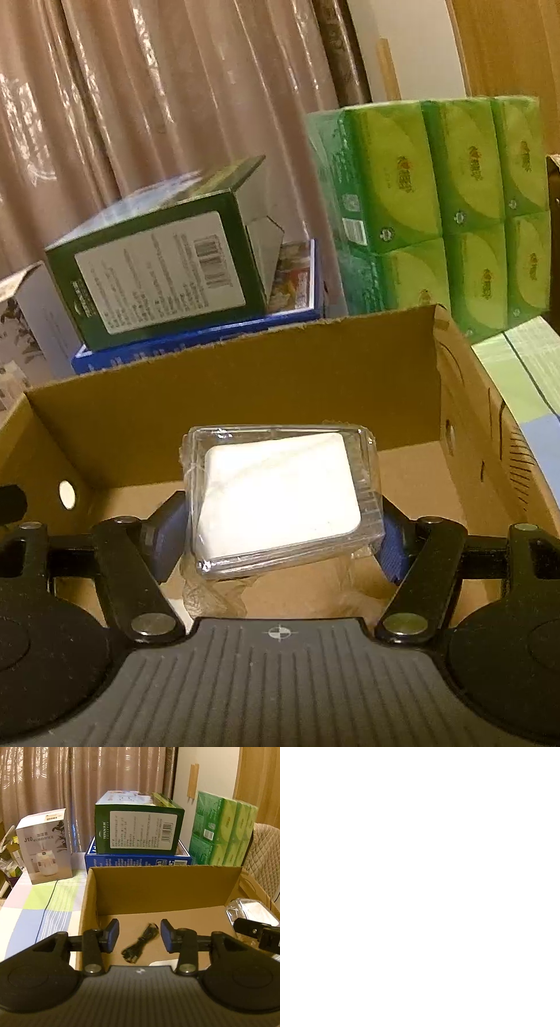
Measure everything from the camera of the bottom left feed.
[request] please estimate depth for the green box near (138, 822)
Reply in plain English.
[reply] 33.3 centimetres or so.
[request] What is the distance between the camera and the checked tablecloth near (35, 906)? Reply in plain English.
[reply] Around 34.1 centimetres.
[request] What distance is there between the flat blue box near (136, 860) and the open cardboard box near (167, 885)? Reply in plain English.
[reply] I'd say 12.1 centimetres.
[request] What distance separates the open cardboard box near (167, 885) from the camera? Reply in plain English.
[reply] It's 30.8 centimetres away.
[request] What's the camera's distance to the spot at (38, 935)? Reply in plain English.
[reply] 28.5 centimetres, roughly.
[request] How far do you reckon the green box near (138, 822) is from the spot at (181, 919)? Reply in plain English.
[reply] 23.6 centimetres
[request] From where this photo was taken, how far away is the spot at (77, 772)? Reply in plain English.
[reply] Depth: 94.7 centimetres.
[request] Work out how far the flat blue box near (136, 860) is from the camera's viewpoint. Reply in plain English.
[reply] Approximately 39.3 centimetres.
